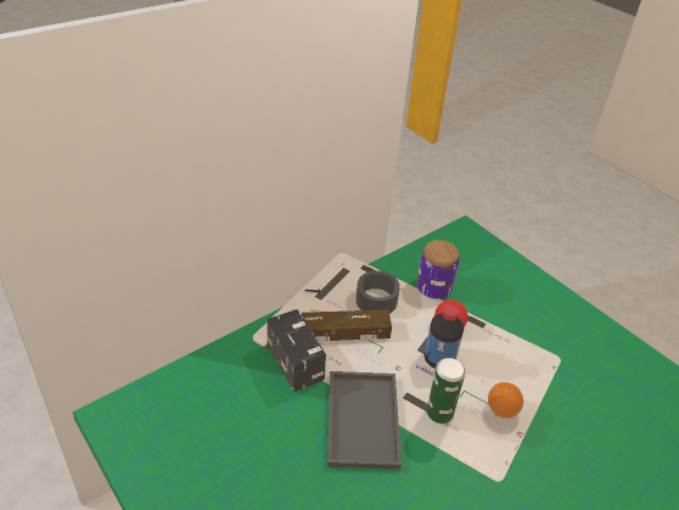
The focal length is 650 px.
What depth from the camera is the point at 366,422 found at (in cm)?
123.5

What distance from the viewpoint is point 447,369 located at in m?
1.172

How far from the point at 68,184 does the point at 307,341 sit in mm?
560

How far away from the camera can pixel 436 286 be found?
57.49 inches

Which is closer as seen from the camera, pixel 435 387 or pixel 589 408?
pixel 435 387

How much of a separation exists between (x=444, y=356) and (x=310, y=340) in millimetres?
271

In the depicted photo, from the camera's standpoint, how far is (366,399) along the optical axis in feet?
4.179

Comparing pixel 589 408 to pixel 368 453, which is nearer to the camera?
pixel 368 453

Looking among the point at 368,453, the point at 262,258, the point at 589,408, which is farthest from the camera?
the point at 262,258

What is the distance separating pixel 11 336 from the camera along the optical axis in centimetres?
233.0

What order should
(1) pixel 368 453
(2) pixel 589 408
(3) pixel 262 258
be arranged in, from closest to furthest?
(1) pixel 368 453, (2) pixel 589 408, (3) pixel 262 258

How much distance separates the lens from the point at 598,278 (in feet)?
8.962

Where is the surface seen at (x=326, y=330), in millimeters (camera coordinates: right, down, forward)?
(-26, 155, 1359)

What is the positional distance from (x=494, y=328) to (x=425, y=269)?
19.8 cm

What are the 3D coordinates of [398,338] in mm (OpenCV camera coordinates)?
(127, 178, 1397)

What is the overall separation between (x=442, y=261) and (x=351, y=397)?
1.182 feet

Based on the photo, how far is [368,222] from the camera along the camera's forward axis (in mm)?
1989

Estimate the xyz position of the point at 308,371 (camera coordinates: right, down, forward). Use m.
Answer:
(-0.059, 0.223, 1.263)

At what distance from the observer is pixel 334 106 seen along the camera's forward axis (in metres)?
1.614

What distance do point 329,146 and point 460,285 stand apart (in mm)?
498

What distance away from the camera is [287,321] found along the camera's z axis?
4.303 ft

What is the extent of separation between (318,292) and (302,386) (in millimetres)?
261
